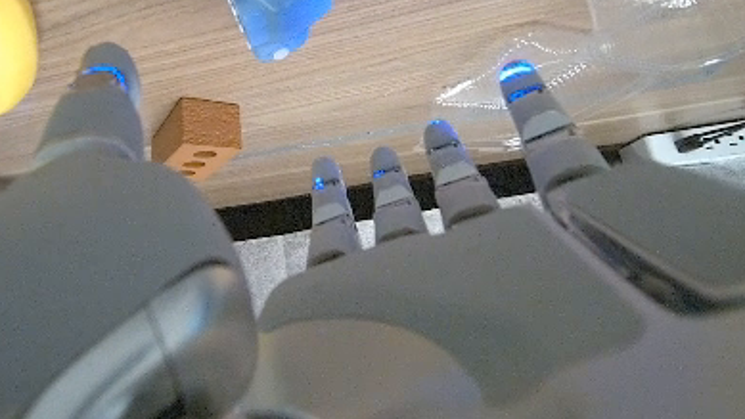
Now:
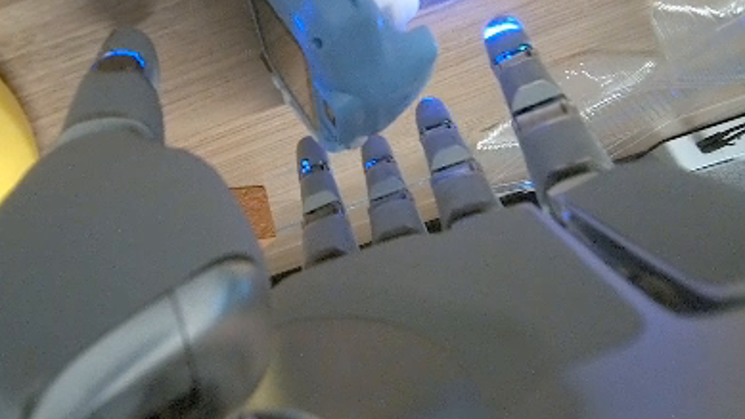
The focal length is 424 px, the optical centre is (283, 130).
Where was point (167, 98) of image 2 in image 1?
[144, 3]
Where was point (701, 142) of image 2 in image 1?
[680, 141]
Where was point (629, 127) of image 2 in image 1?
[605, 112]
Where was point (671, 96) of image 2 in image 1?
[638, 86]
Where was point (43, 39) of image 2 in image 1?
out of view
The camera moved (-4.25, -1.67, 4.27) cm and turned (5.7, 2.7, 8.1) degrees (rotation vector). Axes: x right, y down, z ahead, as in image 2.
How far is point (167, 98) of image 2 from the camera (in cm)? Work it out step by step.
Match in image 1: (144, 3)
Lens distortion: small, but non-square pixels can throw off triangulation
Estimated depth ≈ 19.9 cm
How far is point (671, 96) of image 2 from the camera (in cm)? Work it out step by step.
Match in image 1: (638, 86)
Lens distortion: small
With the camera's turn undone = (638, 86) rotated by (-5.7, -2.7, -8.1) degrees = (596, 83)
Shift in x = 596 - 671 = -75 px
Pixels from centre = 596 - 283 = 313 px
Depth = (focal length * move right - pixels from centre * move ahead) / shift = (424 * (-4.25) - 313 * 4.27) / (-75) = (-1802 - 1336.51) / (-75) = -3138.51 / (-75) = 41.8 cm
